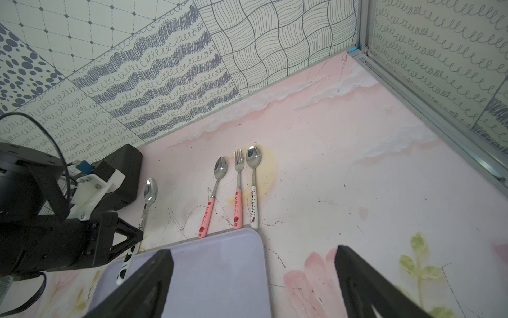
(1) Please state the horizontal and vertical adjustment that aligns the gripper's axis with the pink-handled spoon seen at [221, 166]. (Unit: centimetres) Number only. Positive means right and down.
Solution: -7.6, 12.2
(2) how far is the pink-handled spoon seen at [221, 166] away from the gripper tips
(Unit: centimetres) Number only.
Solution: 33.8
